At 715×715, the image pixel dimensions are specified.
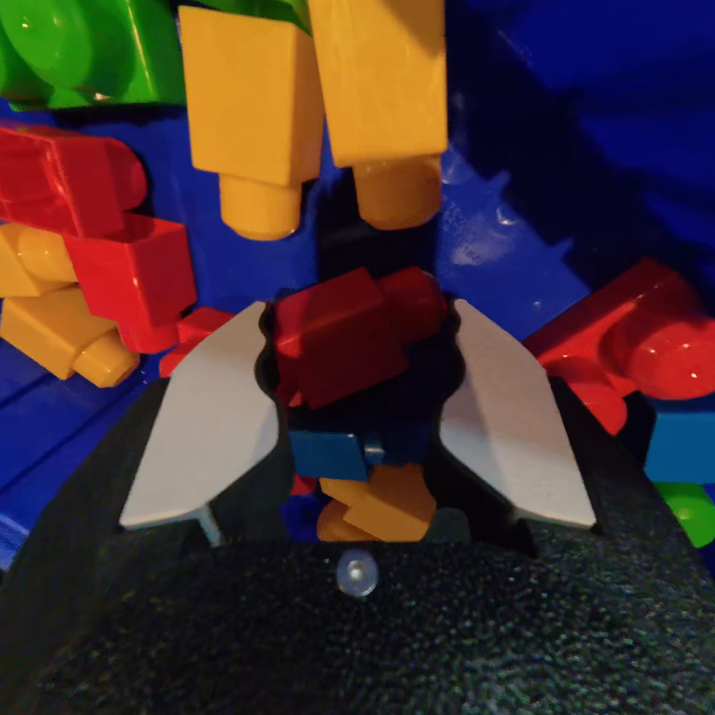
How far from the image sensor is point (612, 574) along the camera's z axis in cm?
5.4

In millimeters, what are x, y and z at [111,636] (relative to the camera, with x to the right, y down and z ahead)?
(-30, 34, 46)

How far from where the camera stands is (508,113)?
0.345 feet

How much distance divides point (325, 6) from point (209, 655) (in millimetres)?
123

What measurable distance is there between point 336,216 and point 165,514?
4.45 inches

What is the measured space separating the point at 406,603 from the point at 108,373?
0.638 feet

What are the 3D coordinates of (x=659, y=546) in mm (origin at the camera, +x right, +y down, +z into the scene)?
(48, 29, 57)

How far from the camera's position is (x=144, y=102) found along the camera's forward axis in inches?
4.46

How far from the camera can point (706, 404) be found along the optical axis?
11.4cm

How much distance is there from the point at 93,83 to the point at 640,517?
0.171m

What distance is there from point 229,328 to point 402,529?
0.134 meters

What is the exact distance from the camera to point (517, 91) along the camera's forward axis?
3.99 inches

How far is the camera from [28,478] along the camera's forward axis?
0.165 metres

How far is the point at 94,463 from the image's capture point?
0.070m

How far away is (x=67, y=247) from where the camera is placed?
0.445ft

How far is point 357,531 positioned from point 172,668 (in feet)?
0.604

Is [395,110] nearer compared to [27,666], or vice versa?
[27,666]

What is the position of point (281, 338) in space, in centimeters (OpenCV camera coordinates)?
(-2.4, -0.7, 11.4)

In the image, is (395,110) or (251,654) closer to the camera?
(251,654)

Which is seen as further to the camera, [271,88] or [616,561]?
[271,88]

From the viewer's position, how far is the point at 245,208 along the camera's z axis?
0.366ft
